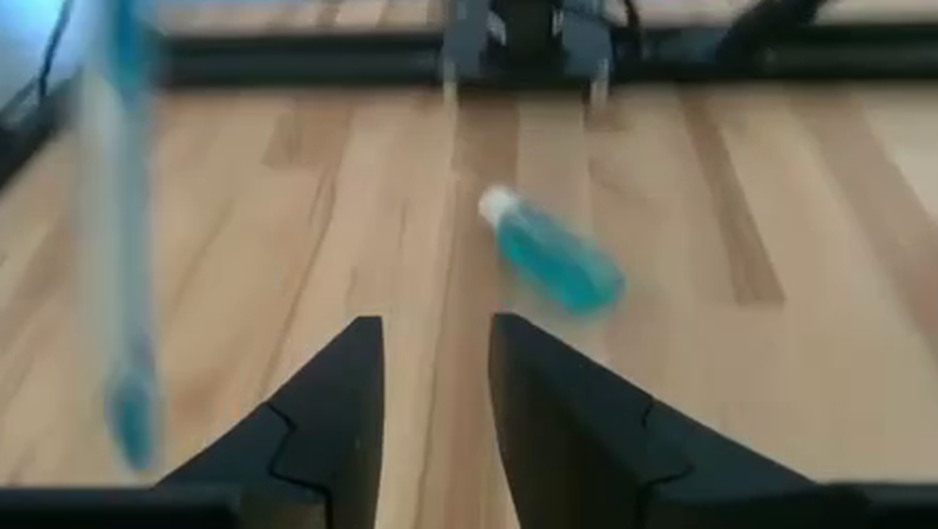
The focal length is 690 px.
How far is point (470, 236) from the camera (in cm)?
39.6
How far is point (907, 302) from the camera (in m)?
0.326
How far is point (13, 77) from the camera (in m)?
2.571
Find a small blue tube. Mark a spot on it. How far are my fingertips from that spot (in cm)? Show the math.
Where the fingertips would meet: at (443, 333), depth ≈ 11.0 cm
Small blue tube: at (561, 266), depth ≈ 34.3 cm
Forward = object depth - fingertip depth = 34.3 - 11.0 = 23.3 cm
Right of the fingertips ≈ 8.0 cm
Down from the fingertips ≈ 0.8 cm
Total distance = √(forward² + right² + down²) = √(23.3² + 8.0² + 0.8²) = 24.6 cm
